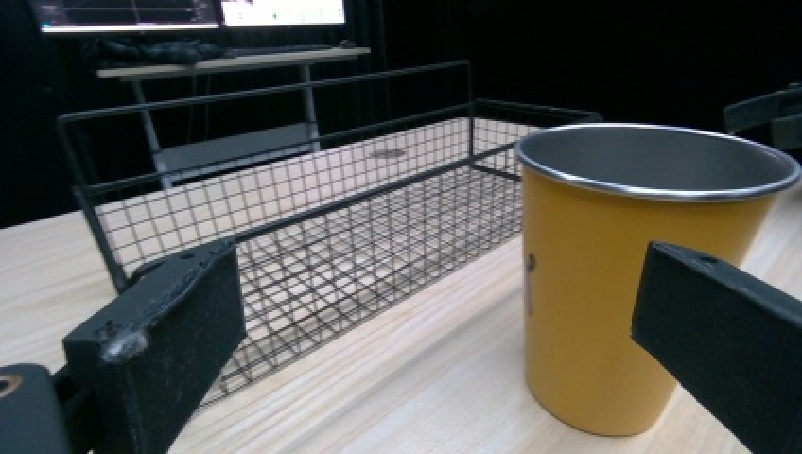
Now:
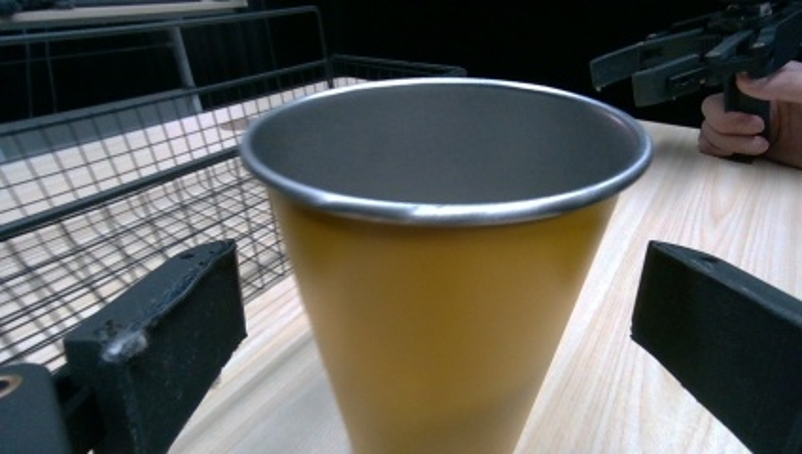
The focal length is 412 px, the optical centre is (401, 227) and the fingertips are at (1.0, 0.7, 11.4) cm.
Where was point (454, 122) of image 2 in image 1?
[630, 154]
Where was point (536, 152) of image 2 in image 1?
[698, 178]
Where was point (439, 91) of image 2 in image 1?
[620, 132]
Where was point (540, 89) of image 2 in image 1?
[701, 133]
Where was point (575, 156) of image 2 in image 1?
[735, 180]
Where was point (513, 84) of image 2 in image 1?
[679, 128]
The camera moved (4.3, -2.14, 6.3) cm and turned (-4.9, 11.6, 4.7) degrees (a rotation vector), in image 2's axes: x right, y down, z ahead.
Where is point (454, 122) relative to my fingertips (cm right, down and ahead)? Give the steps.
Match in image 1: (630, 154)
Lens distortion: small
With the camera's turn undone = (630, 154) rotated by (4.9, -11.6, -4.7) degrees = (527, 110)
Disparity in x = 527 - 454 = 73 px
Pixels from centre = 527 - 401 = 126 px
Depth = (focal length * move right - pixels from centre * move ahead) / disparity = (412 * 4.3 - 126 * 6.3) / 73 = (1771.6 - 793.8) / 73 = 977.8 / 73 = 13.4 cm
Right of the camera = (x - centre x) * depth / focal length = (454 - 401) * 13.4 / 412 = 1.7 cm
Down from the camera = (y - centre y) * depth / focal length = (122 - 227) * 13.4 / 412 = -3.4 cm
Offset = (right, down, depth) - fingertips = (1.7, -3.4, 13.4) - (1.0, 0.7, 11.4) = (0.7, -4.1, 2.0) cm
Between the fingers? no
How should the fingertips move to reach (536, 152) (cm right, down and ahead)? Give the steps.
Match in image 1: (698, 178)
Lens distortion: too large to triangulate
Depth: about 11.8 cm
Right of the camera = (x - centre x) * depth / focal length = (536 - 401) * 11.8 / 412 = 3.9 cm
Down from the camera = (y - centre y) * depth / focal length = (152 - 227) * 11.8 / 412 = -2.1 cm
Offset = (right, down, depth) - fingertips = (3.9, -2.1, 11.8) - (1.0, 0.7, 11.4) = (2.9, -2.8, 0.4) cm
Between the fingers? no
